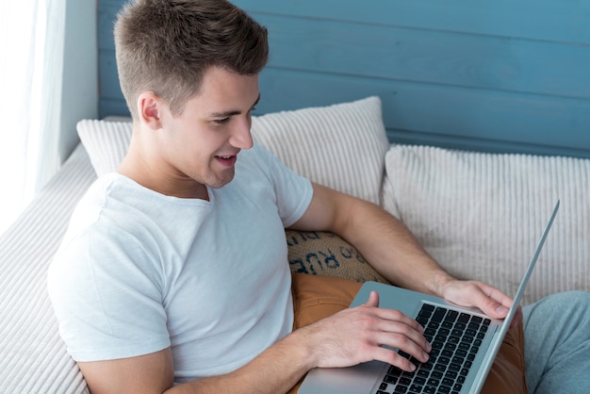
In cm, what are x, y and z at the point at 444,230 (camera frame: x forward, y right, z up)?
(198, 35, -8)

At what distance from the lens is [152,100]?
1.32 metres

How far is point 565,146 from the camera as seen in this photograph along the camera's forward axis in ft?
7.36

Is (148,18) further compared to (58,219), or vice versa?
(58,219)

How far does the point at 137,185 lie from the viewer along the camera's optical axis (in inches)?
53.6

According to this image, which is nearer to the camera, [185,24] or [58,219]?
[185,24]

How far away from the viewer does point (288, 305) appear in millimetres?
1572

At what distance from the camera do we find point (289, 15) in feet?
7.11

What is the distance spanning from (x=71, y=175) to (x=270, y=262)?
0.66 m

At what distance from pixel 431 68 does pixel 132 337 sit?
125 centimetres

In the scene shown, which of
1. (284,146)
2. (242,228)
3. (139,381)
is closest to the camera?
(139,381)

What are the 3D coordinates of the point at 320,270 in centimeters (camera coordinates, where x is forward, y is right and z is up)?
(169, 5, -15)

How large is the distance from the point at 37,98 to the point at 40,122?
2.2 inches

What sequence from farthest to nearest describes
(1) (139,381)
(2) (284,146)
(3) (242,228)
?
(2) (284,146), (3) (242,228), (1) (139,381)

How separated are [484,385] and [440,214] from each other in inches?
24.7

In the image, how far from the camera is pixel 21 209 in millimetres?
1817

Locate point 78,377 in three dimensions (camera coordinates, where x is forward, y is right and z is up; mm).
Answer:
(1256, -322, -269)

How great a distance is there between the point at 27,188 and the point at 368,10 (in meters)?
0.94

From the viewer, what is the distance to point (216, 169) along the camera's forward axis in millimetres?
1370

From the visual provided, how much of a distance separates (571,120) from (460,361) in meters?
1.06

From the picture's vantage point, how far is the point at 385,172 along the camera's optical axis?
206cm

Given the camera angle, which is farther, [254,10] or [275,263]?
[254,10]

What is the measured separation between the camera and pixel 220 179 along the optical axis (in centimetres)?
138
